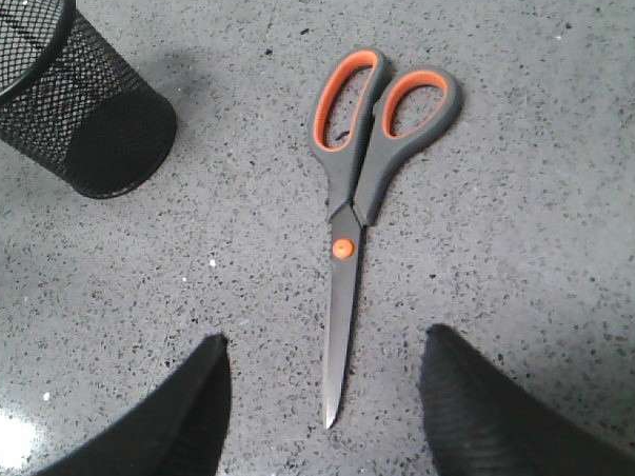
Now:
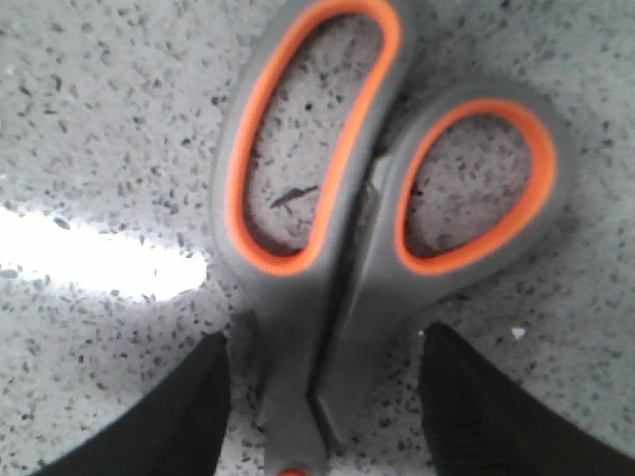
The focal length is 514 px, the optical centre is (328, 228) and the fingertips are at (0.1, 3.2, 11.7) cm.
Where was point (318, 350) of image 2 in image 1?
[354, 182]
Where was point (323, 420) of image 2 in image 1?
[358, 216]
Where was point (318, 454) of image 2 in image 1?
[357, 234]
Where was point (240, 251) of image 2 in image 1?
[319, 145]
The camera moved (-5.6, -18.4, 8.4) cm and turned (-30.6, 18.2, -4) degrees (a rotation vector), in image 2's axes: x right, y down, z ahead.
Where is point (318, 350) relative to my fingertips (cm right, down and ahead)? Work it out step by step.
In image 1: (354, 182)
Lens distortion: small
Corrected for the turn = (354, 182) rotated by (30.6, -18.2, 4) degrees = (185, -157)
Parallax in y = -157 - 350 = -507 px
Pixels from centre = -157 - 228 = -385 px
Depth = (focal length * move down - pixels from centre * move ahead) / parallax = (514 * (-18.4) - (-385) * 8.4) / (-507) = (-9457.6 - (-3234)) / (-507) = -6223.6 / (-507) = 12.3 cm
Right of the camera = (x - centre x) * depth / focal length = (318 - 328) * 12.3 / 514 = -0.2 cm
Down from the camera = (y - centre y) * depth / focal length = (350 - 228) * 12.3 / 514 = 2.9 cm
From the fingertips = (right, down, depth) - fingertips = (-0.2, 2.9, 12.3) - (0.1, 3.2, 11.7) = (-0.3, -0.3, 0.6) cm
Between the fingers? maybe
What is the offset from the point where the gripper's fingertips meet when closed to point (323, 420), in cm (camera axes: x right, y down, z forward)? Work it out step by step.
In image 1: (358, 216)
Lens distortion: small
Corrected for the turn = (358, 216) rotated by (30.6, -18.2, 4) degrees = (190, -105)
Parallax in y = -105 - 420 = -525 px
Pixels from centre = -105 - 228 = -333 px
Depth = (focal length * move down - pixels from centre * move ahead) / parallax = (514 * (-18.4) - (-333) * 8.4) / (-525) = (-9457.6 - (-2797.2)) / (-525) = -6660.4 / (-525) = 12.7 cm
Right of the camera = (x - centre x) * depth / focal length = (323 - 328) * 12.7 / 514 = -0.1 cm
Down from the camera = (y - centre y) * depth / focal length = (420 - 228) * 12.7 / 514 = 4.7 cm
From the fingertips = (right, down, depth) - fingertips = (-0.1, 4.7, 12.7) - (0.1, 3.2, 11.7) = (-0.2, 1.5, 1.0) cm
Between the fingers? maybe
